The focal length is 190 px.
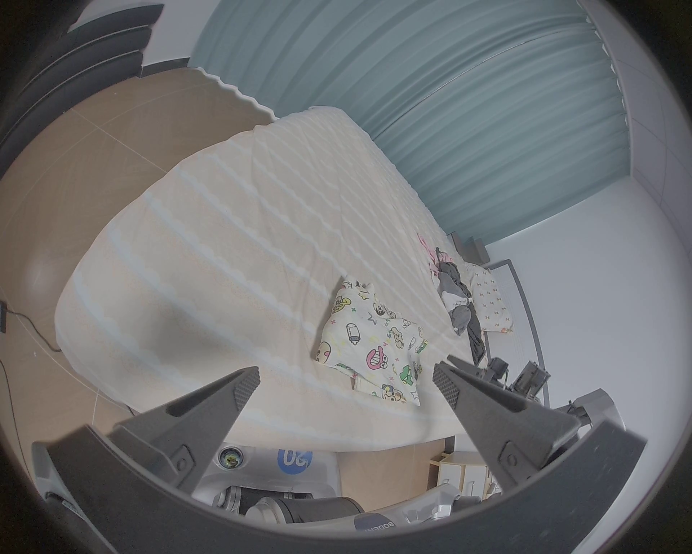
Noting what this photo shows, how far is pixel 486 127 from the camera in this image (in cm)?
93.9

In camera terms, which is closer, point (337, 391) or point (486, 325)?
point (337, 391)

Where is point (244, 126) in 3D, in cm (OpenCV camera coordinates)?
(-64.5, -96.6, 90.9)

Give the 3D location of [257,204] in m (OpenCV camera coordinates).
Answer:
(-0.160, -0.133, 0.313)

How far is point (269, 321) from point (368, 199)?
1.777ft

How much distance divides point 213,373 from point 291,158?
497 mm

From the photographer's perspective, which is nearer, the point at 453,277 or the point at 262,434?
the point at 262,434

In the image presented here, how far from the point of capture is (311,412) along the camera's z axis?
0.244 meters

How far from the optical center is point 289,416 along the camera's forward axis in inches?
8.67

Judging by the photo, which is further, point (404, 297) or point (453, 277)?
point (453, 277)

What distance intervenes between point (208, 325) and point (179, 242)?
0.398 feet

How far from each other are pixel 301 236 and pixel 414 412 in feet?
1.692

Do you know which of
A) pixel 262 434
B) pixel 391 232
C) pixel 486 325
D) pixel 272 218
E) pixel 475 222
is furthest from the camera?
pixel 475 222

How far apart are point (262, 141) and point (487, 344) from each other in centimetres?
195.5

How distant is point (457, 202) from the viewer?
1535mm

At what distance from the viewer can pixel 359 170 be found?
687 millimetres

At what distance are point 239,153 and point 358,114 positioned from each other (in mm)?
1210

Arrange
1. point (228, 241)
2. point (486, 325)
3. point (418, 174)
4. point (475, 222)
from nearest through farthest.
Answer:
point (228, 241), point (486, 325), point (418, 174), point (475, 222)

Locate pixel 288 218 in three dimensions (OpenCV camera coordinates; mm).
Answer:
(-112, -116, 354)

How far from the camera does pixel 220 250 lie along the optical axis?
9.48 inches

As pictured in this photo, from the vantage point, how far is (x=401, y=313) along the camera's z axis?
51.6 cm

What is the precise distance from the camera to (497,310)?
1283mm

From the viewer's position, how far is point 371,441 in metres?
0.294
